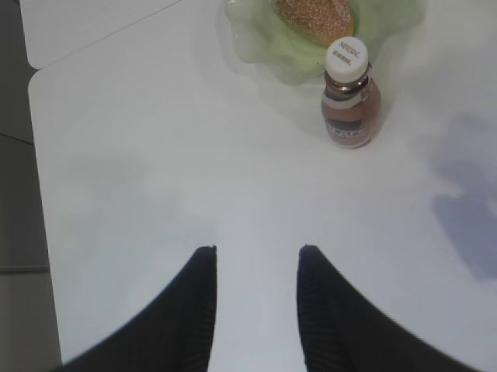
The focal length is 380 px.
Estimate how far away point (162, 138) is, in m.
0.519
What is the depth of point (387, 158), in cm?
42.4
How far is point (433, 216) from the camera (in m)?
0.397
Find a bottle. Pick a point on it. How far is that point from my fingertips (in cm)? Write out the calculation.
Where the fingertips would meet: pixel (256, 274), depth ≈ 12.0 cm
Bottle: pixel (351, 105), depth ≈ 33.6 cm
Ahead = object depth - fingertip depth = 33.6 - 12.0 = 21.6 cm
Right of the fingertips ≈ 8.7 cm
Down from the fingertips ≈ -9.2 cm
Straight-line distance = sqrt(ahead^2 + right^2 + down^2) = sqrt(21.6^2 + 8.7^2 + (-9.2)^2) = 25.0 cm
